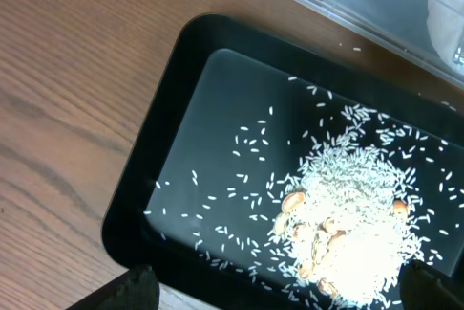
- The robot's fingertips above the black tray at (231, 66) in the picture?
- No.
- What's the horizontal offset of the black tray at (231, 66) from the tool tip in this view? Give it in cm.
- It's 3.5cm left.
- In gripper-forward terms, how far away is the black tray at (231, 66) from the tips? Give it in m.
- 0.189m ahead.
